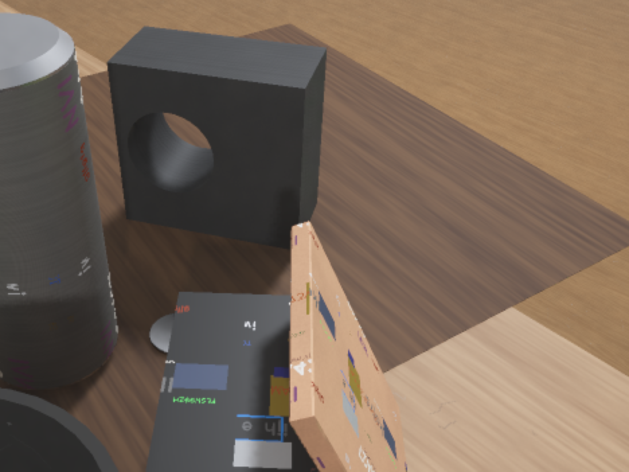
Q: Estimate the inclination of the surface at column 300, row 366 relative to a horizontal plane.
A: 23°
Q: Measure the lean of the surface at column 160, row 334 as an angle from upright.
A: 90°
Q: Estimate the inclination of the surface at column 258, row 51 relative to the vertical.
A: 90°
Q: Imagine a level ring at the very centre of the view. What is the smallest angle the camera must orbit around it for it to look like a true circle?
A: 52°
